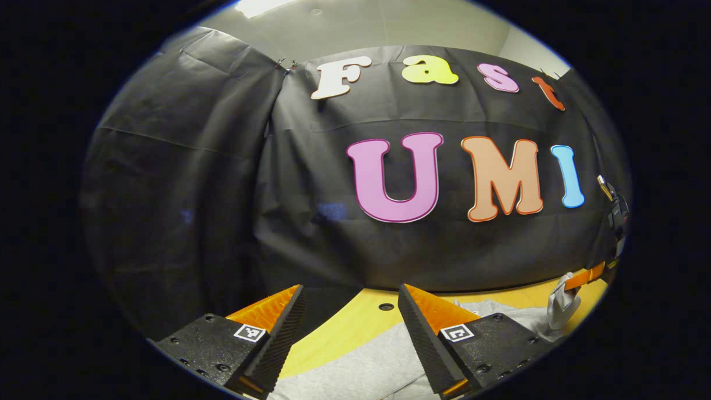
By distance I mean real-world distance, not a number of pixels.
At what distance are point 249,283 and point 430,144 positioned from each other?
0.862 m

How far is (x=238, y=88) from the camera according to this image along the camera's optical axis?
50.2 cm

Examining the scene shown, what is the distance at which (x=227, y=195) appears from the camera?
51.2 cm

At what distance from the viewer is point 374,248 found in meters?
0.610

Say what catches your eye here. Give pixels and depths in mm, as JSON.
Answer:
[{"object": "yellow counter", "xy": [354, 319], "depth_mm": 443}]

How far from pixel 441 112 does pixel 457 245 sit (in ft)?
1.740

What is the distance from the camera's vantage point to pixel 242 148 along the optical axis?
1.875 ft

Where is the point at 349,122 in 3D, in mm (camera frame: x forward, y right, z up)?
(669, -23, 343)

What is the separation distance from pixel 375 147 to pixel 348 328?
65.2 centimetres

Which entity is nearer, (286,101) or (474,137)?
(474,137)

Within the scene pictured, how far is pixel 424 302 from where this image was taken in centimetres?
10.2

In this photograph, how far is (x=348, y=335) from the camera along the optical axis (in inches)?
14.11

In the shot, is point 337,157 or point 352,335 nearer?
point 352,335

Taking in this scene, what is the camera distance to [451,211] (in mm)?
520

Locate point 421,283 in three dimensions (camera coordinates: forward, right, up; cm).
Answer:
(55.8, 23.3, -32.8)

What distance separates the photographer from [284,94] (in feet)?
2.437

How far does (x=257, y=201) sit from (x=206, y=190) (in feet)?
0.798
